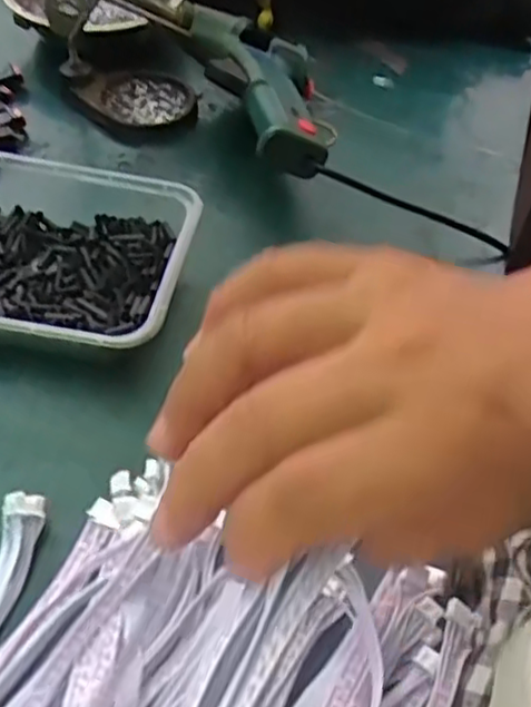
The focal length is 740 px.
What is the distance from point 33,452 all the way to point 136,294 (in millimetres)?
88

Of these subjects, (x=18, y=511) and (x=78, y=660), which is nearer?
(x=78, y=660)

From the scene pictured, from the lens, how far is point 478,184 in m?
0.454

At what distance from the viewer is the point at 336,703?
26.6 centimetres

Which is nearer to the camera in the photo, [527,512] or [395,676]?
[527,512]

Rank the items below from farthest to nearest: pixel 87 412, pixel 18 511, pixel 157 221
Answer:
pixel 157 221
pixel 87 412
pixel 18 511

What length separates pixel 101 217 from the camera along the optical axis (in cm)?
40.0

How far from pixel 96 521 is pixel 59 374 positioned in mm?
90

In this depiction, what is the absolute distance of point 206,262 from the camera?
408 mm

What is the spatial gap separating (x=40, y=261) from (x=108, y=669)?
0.714 ft

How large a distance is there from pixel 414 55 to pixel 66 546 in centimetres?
41.7

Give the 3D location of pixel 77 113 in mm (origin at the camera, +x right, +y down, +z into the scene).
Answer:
(-123, -157, 475)

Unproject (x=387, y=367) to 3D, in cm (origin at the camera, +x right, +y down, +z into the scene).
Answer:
(2.9, 0.3, 17.5)

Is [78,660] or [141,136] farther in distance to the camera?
[141,136]

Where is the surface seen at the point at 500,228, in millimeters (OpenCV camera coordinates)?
(138, -73, 424)

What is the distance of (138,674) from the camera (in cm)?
26.0

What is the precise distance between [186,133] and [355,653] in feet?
1.070

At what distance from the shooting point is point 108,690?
0.839 ft

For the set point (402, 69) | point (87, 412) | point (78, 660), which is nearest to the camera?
point (78, 660)

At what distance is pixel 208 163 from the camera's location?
450mm

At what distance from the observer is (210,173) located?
448 millimetres

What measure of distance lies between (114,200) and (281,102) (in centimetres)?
11.2

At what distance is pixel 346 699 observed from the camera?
266mm
